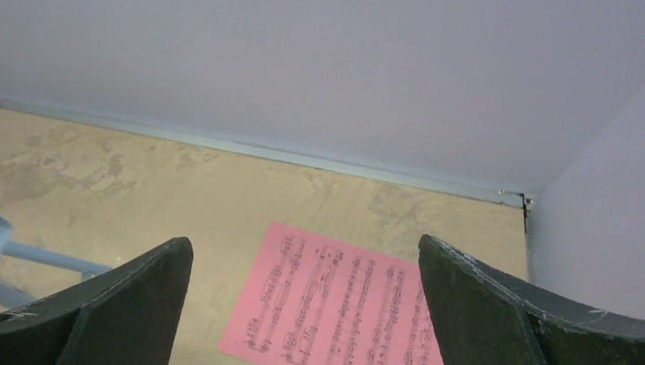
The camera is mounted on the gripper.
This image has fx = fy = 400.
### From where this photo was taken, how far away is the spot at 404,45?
The spot at 404,45 sits about 0.519 meters away.

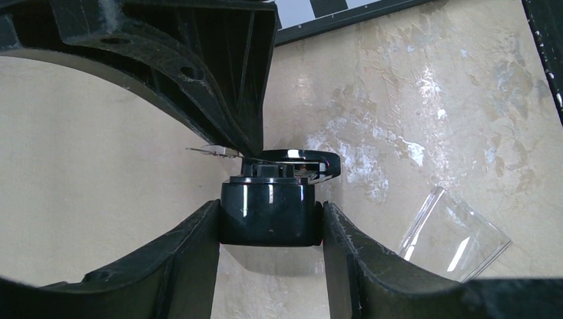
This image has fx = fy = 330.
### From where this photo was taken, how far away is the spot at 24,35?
The spot at 24,35 sits about 0.099 meters away.

